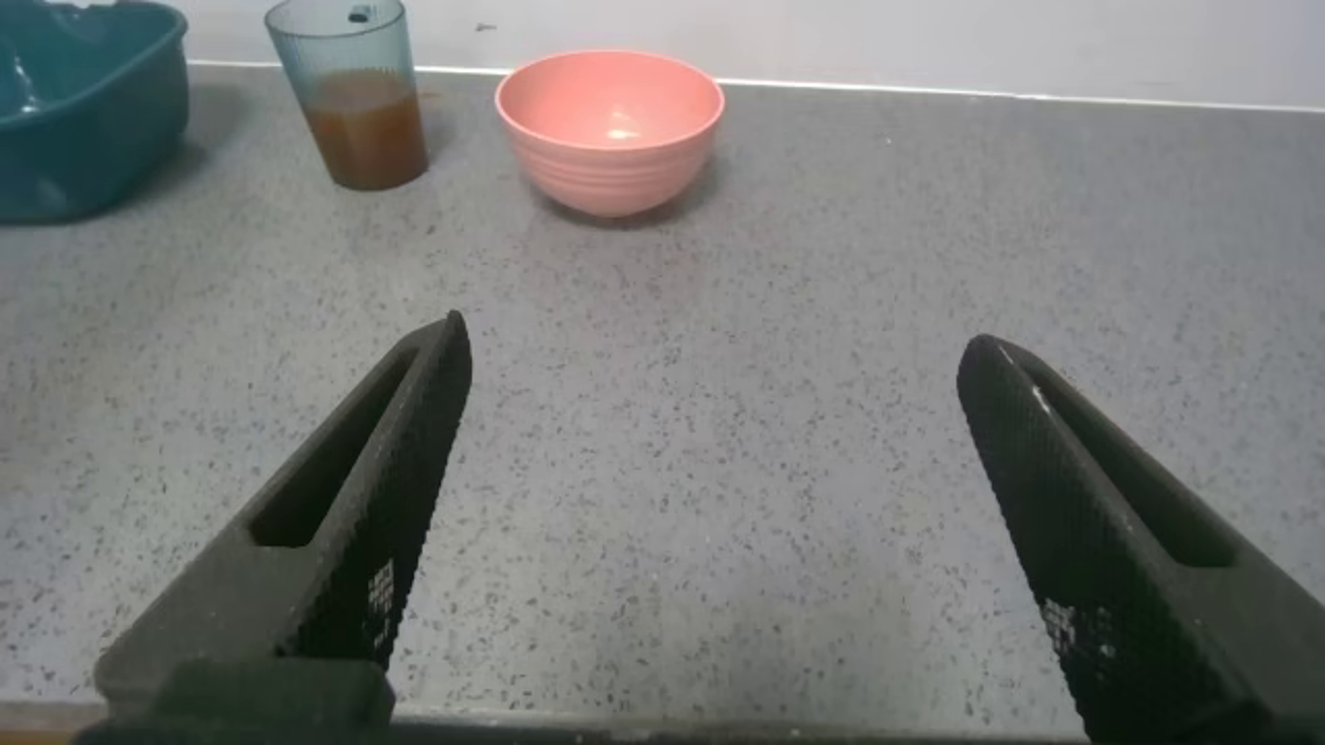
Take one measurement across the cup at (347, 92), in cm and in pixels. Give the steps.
True span ≈ 7.4 cm
Edges: (297, 100), (414, 82)
Apparent span = √((414 − 297)² + (100 − 82)²) = 118 px
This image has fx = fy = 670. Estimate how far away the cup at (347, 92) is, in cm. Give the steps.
Distance = focal length × true span / apparent span = 670 × 7.4 / 118 = 42.0 cm
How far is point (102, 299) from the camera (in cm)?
39.3
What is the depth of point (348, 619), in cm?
8.0
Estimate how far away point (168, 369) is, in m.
0.355
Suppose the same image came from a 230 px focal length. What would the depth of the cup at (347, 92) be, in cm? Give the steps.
Distance = focal length × true span / apparent span = 230 × 7.4 / 118 = 14.4 cm
